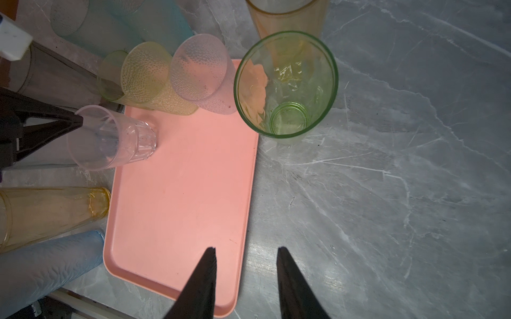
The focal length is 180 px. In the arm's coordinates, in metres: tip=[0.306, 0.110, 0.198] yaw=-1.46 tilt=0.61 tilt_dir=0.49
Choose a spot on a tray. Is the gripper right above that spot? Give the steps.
Tray: at (180, 205)
Where the gripper would land: (281, 203)
Offset right in the picture ≈ -0.177 m
Offset up in the picture ≈ -0.009 m
Picture right, in the arm's axes = (cos(yaw), sin(yaw)) = (cos(-1.46), sin(-1.46)) = (0.111, -0.994)
Picture up, in the arm's axes = (-sin(yaw), cos(yaw)) = (0.994, 0.111)
Move = offset right * picture right + offset up * picture up = -0.177 * (0.111, -0.994) + (-0.009) * (0.994, 0.111) = (-0.029, 0.175) m
New position = tip + move = (0.306, 0.110) + (-0.029, 0.175) = (0.277, 0.285) m
Length of the move = sqrt((-0.029)^2 + 0.175^2) = 0.177 m
Lined up (within 0.02 m)? 0.177 >= 0.02, so no
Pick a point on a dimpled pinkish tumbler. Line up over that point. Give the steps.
Dimpled pinkish tumbler: at (203, 71)
Where the gripper would land: (281, 203)
Offset right in the picture ≈ -0.080 m
Offset up in the picture ≈ 0.153 m
Picture right, in the arm's axes = (cos(yaw), sin(yaw)) = (cos(-1.46), sin(-1.46)) = (0.111, -0.994)
Picture up, in the arm's axes = (-sin(yaw), cos(yaw)) = (0.994, 0.111)
Move = offset right * picture right + offset up * picture up = -0.080 * (0.111, -0.994) + 0.153 * (0.994, 0.111) = (0.143, 0.097) m
New position = tip + move = (0.306, 0.110) + (0.143, 0.097) = (0.449, 0.207) m
Length of the move = sqrt(0.143^2 + 0.097^2) = 0.173 m
Lined up already (within 0.02 m)? 0.173 >= 0.02, so no
